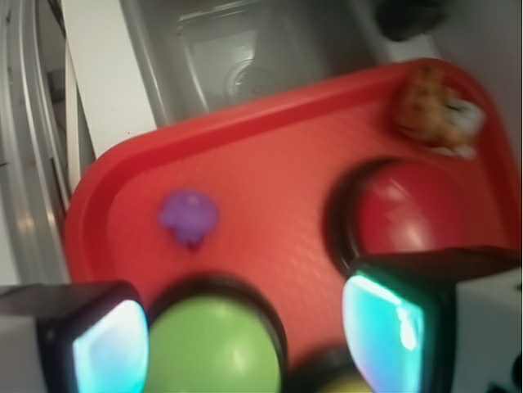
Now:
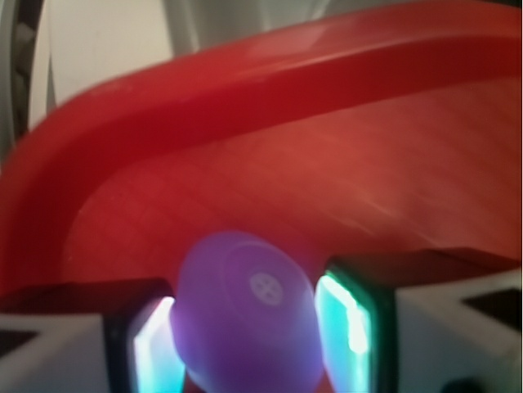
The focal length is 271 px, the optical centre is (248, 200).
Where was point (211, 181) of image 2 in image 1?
[181, 181]
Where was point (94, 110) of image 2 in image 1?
[127, 151]
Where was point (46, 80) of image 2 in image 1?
[77, 130]
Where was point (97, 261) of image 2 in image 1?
[126, 224]
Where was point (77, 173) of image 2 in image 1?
[116, 180]
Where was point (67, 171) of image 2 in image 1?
[112, 180]
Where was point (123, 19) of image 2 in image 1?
[127, 100]
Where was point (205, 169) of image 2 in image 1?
[178, 176]
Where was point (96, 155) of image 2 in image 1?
[126, 172]
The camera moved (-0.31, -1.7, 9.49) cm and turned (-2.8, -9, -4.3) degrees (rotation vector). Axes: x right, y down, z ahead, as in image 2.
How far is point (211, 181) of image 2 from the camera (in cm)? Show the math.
Same point in image 1: (181, 181)
Lens distortion: small
Without the rotation = (181, 181) rotated by (2.8, 9, 4.3) degrees = (227, 165)
Shift in x = 227 - 211 = 16 px
Pixels from centre = 227 - 248 = -21 px
Depth = (focal length · move right - pixels from centre · move ahead) / shift = (271 · (-0.31) - (-21) · 9.49) / 16 = (-84.01 - (-199.29)) / 16 = 115.28 / 16 = 7.2 cm
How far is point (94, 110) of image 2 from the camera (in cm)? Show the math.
Same point in image 1: (127, 151)
Lens distortion: too large to triangulate
Depth by eye ≈ 6.8 cm
